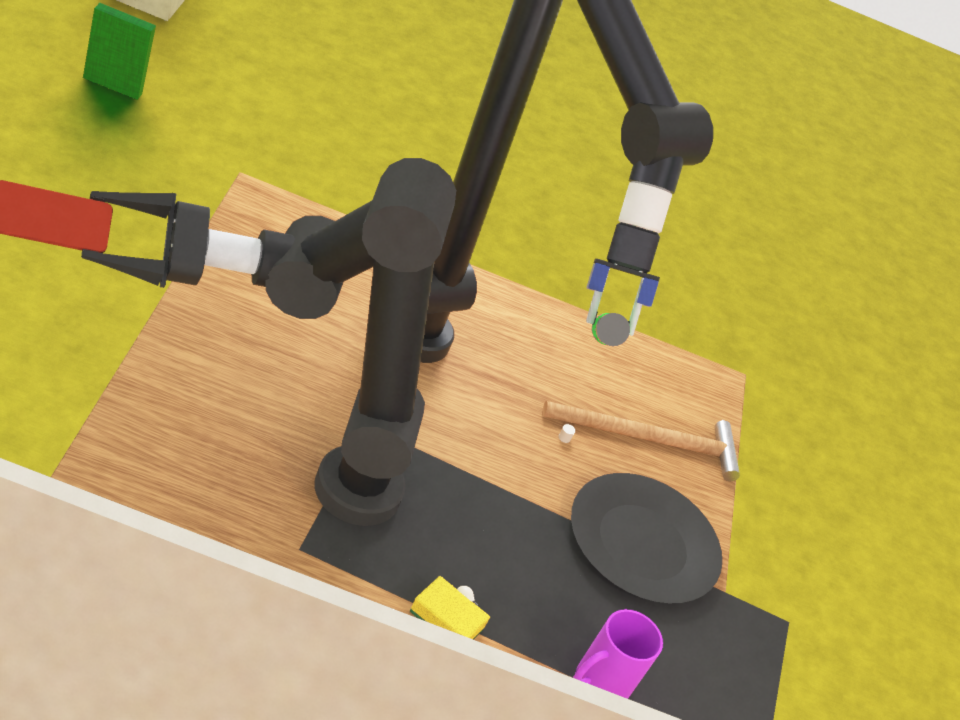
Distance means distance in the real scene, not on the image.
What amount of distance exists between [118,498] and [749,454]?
7.551ft

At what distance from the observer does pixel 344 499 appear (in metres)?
1.980

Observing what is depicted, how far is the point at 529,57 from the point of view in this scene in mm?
1954

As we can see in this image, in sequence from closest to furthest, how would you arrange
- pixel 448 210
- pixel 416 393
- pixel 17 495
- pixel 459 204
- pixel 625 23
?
1. pixel 17 495
2. pixel 448 210
3. pixel 625 23
4. pixel 416 393
5. pixel 459 204

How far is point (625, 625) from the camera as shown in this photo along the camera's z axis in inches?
75.62

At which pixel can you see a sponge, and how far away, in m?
[449,609], 1.909 m

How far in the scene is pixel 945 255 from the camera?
16.198 ft

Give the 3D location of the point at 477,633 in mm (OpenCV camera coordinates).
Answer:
(-3, 363, 1920)

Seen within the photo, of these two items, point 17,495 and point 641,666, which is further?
point 641,666

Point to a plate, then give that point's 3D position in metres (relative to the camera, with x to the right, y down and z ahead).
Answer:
(646, 538), at (0.248, 0.266, 2.158)

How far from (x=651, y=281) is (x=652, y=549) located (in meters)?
0.479

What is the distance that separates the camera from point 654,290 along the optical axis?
1.858m

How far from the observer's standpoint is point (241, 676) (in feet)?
4.744

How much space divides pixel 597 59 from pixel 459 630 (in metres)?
3.556

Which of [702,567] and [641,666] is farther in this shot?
[702,567]

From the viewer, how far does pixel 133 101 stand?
161.06 inches

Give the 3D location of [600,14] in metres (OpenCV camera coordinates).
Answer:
(0.153, -0.439, 1.837)

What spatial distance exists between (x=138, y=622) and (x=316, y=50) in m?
3.395

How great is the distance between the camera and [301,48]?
4.560 metres
